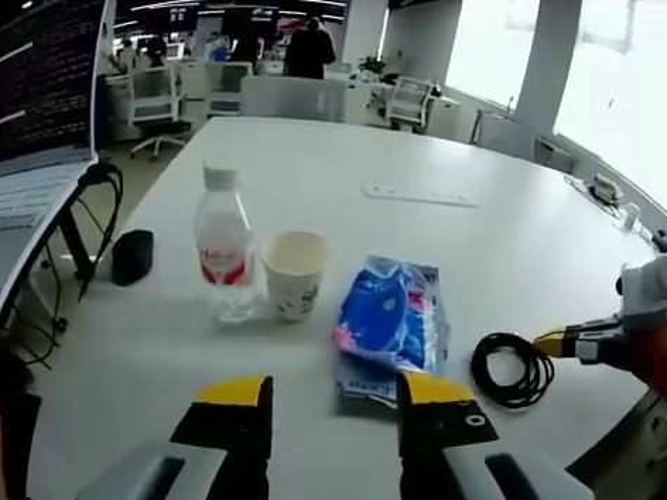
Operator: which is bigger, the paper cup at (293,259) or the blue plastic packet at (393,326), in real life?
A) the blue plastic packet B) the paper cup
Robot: A
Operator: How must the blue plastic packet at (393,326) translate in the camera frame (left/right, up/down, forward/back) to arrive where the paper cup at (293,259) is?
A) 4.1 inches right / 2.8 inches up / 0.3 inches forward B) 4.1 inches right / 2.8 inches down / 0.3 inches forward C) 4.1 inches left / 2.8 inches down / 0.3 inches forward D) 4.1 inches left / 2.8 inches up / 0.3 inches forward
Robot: D
